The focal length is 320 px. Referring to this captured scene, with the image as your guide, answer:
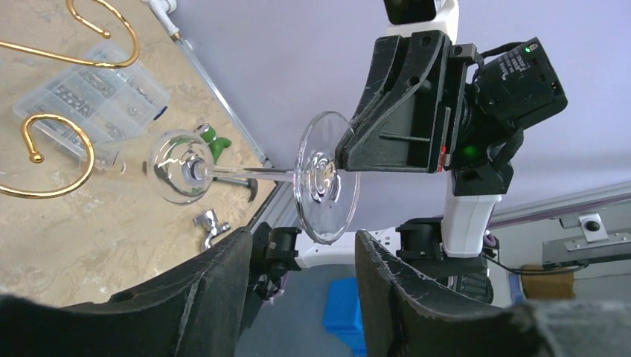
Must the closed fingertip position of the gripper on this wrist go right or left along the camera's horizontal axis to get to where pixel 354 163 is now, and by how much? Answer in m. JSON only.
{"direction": "right", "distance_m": 0.029}

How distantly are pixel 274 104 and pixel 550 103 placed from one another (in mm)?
636

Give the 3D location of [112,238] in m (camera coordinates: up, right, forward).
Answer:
(-0.089, -0.325, 0.495)

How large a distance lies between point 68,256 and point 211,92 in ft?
1.503

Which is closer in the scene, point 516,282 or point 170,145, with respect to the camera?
point 170,145

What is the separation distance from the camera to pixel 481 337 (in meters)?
0.039

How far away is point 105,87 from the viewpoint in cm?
51.7

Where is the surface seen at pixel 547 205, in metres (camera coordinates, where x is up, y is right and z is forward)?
(-0.055, 0.509, 0.711)

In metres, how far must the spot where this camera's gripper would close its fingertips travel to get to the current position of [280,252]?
0.477

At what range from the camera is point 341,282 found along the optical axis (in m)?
0.902

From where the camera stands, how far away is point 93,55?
52.7 cm

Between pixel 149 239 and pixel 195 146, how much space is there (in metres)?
0.382

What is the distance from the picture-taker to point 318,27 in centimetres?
67.2

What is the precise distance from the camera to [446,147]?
0.241 meters

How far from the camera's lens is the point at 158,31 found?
684 millimetres

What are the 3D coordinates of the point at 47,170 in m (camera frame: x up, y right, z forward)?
(0.015, -0.391, 0.453)

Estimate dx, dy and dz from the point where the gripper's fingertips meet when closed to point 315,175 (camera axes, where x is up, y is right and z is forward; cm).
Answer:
(2.7, 0.5, 2.1)

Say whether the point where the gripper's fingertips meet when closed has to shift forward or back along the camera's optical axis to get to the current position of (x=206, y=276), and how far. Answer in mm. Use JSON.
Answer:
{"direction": "back", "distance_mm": 61}

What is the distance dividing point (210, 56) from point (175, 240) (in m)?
0.470

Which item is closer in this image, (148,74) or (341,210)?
(341,210)

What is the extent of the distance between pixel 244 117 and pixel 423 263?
59.1cm

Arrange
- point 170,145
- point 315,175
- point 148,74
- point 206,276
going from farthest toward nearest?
point 148,74 > point 170,145 > point 315,175 > point 206,276

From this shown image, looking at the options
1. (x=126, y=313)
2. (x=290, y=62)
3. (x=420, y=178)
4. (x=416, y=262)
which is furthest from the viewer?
(x=420, y=178)

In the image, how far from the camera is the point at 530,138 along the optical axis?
657 millimetres

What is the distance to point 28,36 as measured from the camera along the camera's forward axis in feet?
1.585

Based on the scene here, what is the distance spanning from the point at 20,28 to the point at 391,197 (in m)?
0.792
